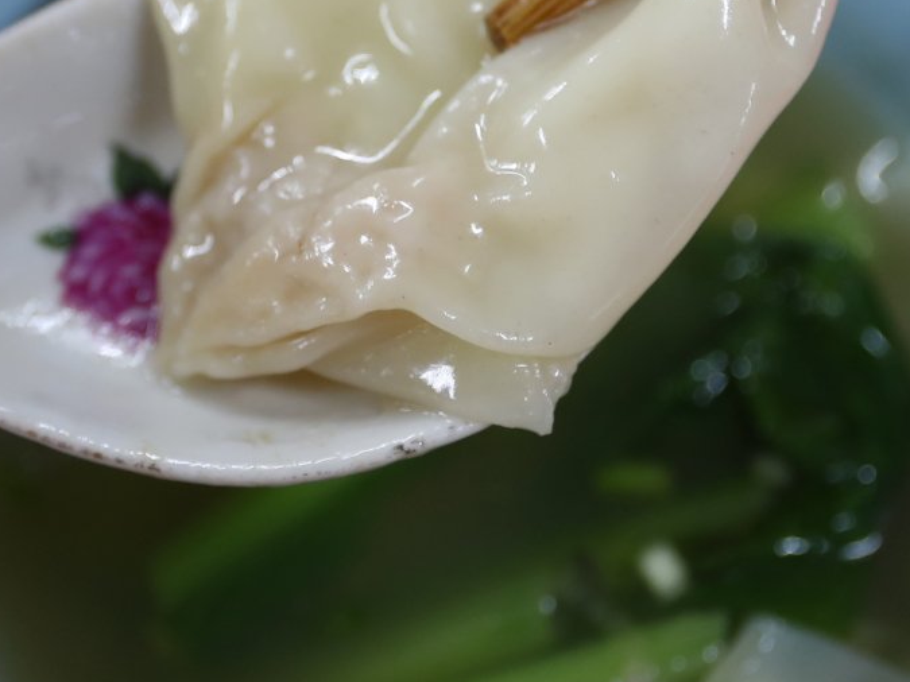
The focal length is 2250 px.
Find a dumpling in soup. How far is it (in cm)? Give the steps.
Location: (452, 134)
Edges: (175, 212), (825, 27)
Apparent span = sqrt((825 - 175)**2 + (212 - 27)**2) = 676 px
True span ~ 5.8 cm
Distance from the camera = focal length * true span / apparent span = 2250 * 5.8 / 676 = 19.3 cm
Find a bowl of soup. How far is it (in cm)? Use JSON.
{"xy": [570, 573], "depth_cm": 23.4}
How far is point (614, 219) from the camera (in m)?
0.187
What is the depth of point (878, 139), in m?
0.240
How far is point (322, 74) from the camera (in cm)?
20.6
